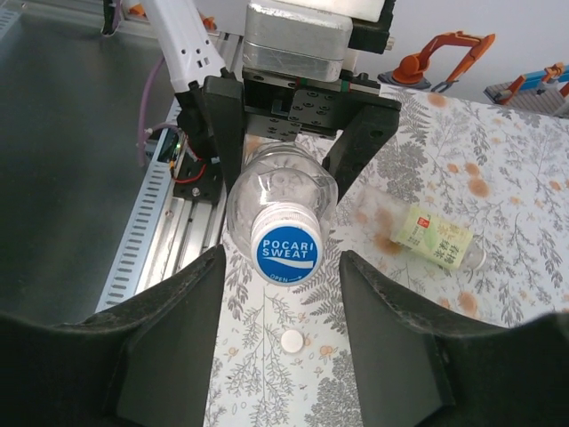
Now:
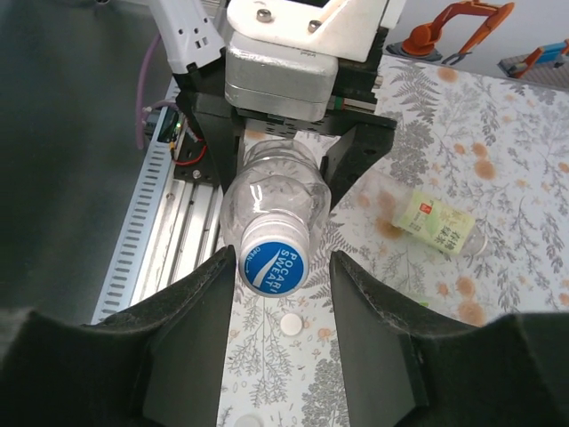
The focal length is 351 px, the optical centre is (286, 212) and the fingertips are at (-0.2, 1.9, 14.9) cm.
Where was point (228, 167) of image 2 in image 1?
[233, 161]
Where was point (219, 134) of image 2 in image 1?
[226, 121]
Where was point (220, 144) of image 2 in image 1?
[226, 134]
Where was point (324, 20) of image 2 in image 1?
out of view
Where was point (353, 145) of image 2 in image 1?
[360, 127]
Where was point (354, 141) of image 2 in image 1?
[361, 123]
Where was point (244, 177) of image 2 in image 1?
[251, 170]
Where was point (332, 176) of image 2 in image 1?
[337, 168]
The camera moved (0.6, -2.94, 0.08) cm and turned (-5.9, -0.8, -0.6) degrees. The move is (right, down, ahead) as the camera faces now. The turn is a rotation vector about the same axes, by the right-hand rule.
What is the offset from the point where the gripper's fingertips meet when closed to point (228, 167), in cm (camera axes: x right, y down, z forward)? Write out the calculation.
Match in image 1: (233, 161)
Lens distortion: small
With the camera's turn undone = (233, 161) rotated by (5.9, 0.8, 0.6) degrees = (238, 123)
Disparity in y = 123 - 167 = -44 px
Pixels from centre = 123 - 212 = -89 px
Depth = (focal length · move down - pixels from centre · move ahead) / disparity = (351 · (-2.94) - (-89) · 0.08) / (-44) = (-1031.94 - (-7.12)) / (-44) = -1024.82 / (-44) = 23.3 cm
Right of the camera = (x - centre x) · depth / focal length = (228 - 286) · 23.3 / 351 = -3.9 cm
Down from the camera = (y - centre y) · depth / focal length = (167 - 212) · 23.3 / 351 = -3.0 cm
Offset = (right, down, depth) - fingertips = (-3.9, -3.0, 23.3) - (-0.2, 1.9, 14.9) = (-3.7, -4.9, 8.4) cm
If I closed now, would that point be between the fingertips? no
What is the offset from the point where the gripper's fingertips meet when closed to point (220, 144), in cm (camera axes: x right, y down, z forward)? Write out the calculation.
Match in image 1: (226, 134)
Lens distortion: small
With the camera's turn undone = (226, 134) rotated by (5.9, 0.8, 0.6) degrees = (230, 95)
Disparity in y = 95 - 144 = -49 px
Pixels from centre = 95 - 212 = -117 px
Depth = (focal length · move down - pixels from centre · move ahead) / disparity = (351 · (-2.94) - (-117) · 0.08) / (-49) = (-1031.94 - (-9.36)) / (-49) = -1022.58 / (-49) = 20.9 cm
Right of the camera = (x - centre x) · depth / focal length = (220 - 286) · 20.9 / 351 = -3.9 cm
Down from the camera = (y - centre y) · depth / focal length = (144 - 212) · 20.9 / 351 = -4.0 cm
Offset = (right, down, depth) - fingertips = (-3.9, -4.0, 20.9) - (-0.2, 1.9, 14.9) = (-3.7, -5.9, 6.0) cm
If I closed now, would that point be between the fingertips? no
